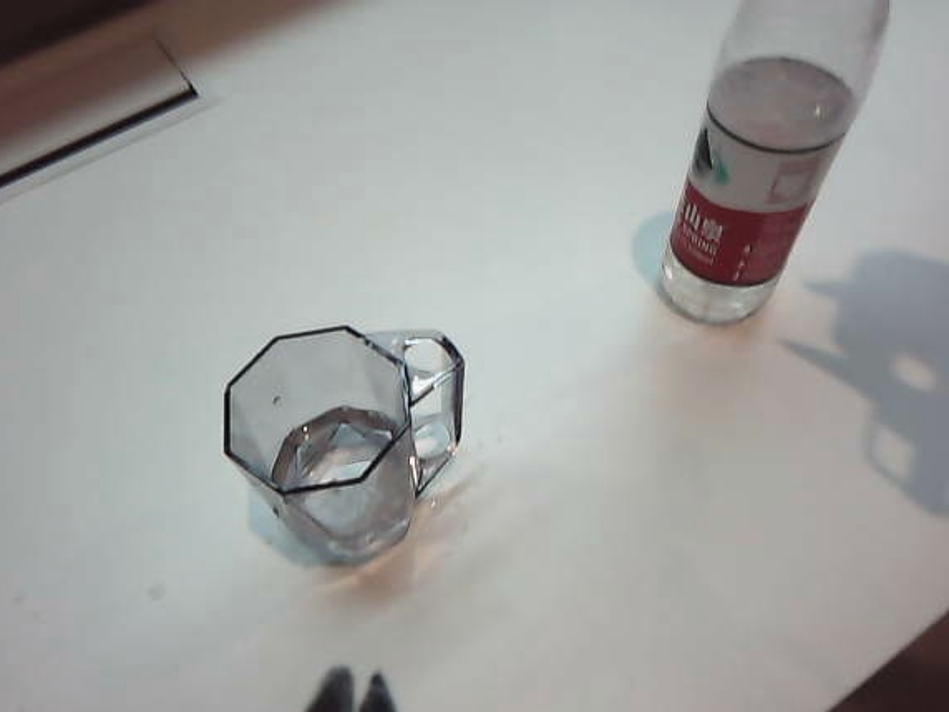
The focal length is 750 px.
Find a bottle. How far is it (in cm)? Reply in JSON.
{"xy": [759, 185], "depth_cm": 35.0}
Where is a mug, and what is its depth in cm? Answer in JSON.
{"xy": [339, 438], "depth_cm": 39.6}
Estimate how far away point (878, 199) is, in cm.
47.7
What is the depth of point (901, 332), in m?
0.427
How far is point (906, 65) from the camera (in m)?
0.538
